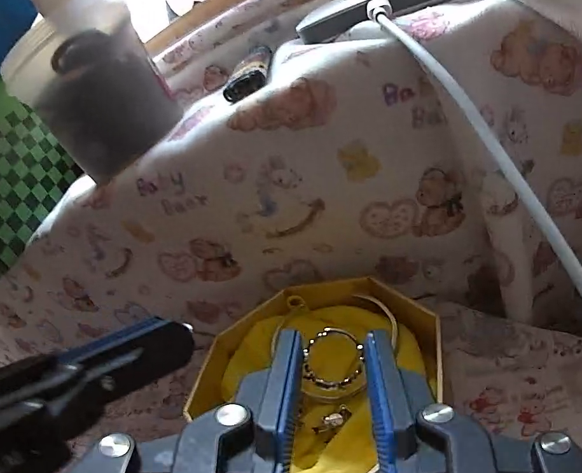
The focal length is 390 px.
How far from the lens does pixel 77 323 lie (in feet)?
1.001

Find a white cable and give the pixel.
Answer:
(533, 197)

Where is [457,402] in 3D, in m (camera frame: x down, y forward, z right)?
(0.083, 0.169, 0.081)

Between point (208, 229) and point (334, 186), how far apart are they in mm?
74

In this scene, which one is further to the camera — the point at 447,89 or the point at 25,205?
the point at 25,205

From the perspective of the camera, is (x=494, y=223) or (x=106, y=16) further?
(x=106, y=16)

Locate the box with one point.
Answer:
(430, 339)

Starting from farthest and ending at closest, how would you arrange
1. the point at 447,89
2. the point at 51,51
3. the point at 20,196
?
the point at 20,196 → the point at 51,51 → the point at 447,89

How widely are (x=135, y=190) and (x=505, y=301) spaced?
210 millimetres

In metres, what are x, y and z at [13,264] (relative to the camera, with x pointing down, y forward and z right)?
(0.021, 0.245, -0.215)

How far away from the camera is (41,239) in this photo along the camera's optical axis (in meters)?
0.245

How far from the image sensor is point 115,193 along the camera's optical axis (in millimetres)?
207

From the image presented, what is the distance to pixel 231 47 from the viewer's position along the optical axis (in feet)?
0.826

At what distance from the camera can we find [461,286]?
8.60 inches

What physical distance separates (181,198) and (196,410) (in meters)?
0.108

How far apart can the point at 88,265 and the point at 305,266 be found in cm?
15.6

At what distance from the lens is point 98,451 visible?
6.7 cm

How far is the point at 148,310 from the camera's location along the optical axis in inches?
10.67

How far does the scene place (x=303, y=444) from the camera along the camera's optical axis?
16.5 cm
